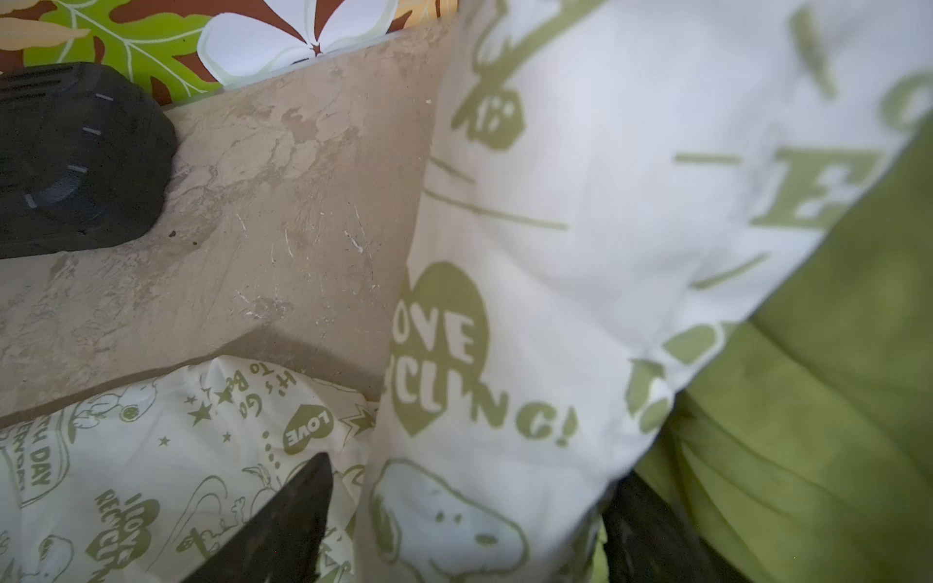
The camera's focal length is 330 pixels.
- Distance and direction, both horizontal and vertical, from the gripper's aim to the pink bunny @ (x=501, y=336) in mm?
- Pink bunny not visible
